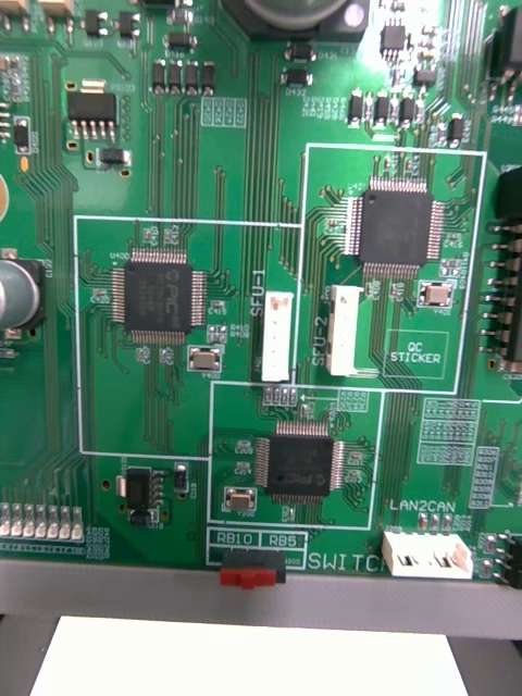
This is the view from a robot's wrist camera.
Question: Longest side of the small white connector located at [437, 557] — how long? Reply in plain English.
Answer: The span of the small white connector located at [437, 557] along its longest direction is 1.3 centimetres.

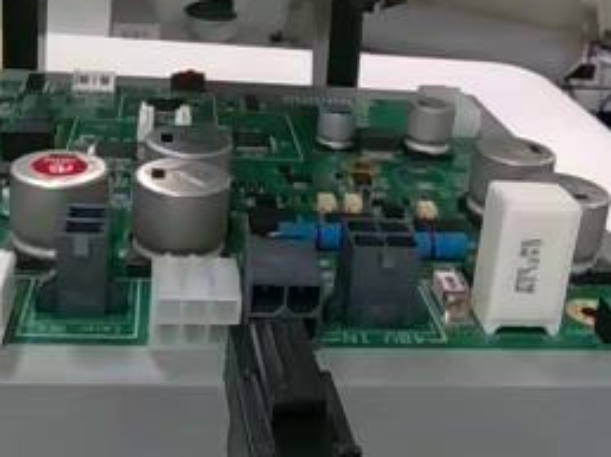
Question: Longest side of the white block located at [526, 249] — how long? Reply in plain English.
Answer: The span of the white block located at [526, 249] along its longest direction is 2.5 centimetres.

